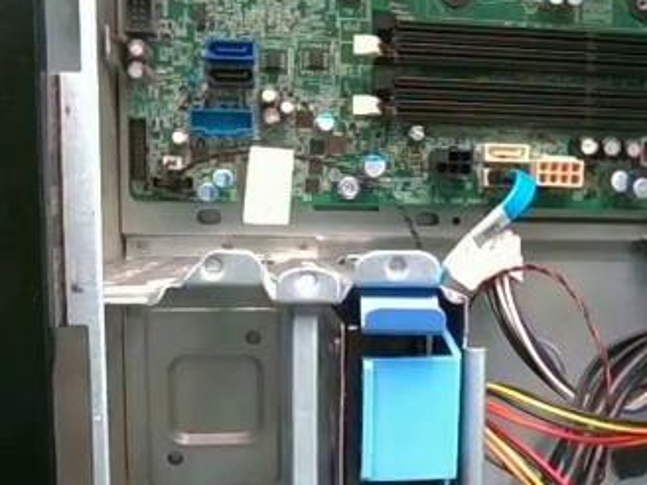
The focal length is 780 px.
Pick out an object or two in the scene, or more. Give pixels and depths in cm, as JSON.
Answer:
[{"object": "disk", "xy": [413, 395], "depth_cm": 15.8}, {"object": "motherboard", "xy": [434, 0], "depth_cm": 29.6}]

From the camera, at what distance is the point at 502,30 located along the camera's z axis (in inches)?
11.56

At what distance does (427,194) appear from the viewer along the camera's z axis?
29.8 cm

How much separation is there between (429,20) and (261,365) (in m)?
0.147

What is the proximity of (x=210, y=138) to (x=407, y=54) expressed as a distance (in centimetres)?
7.8

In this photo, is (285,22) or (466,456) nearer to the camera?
(466,456)

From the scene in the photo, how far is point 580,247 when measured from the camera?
315mm

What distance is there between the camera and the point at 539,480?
247 mm

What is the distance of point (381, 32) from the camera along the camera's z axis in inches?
11.39

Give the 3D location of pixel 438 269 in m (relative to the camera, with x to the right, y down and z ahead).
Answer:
(0.024, 0.005, 0.157)

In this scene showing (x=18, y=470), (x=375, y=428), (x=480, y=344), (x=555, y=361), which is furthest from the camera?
(x=480, y=344)

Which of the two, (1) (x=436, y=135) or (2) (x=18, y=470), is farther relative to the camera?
(1) (x=436, y=135)

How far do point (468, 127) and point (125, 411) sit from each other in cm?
17.2

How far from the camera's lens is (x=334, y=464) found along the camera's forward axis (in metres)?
0.164

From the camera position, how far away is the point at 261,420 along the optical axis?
31.3 centimetres

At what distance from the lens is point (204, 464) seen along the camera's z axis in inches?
12.26

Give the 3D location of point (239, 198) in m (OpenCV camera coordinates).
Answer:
(-0.030, -0.016, 0.295)

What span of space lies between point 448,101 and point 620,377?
0.119 m
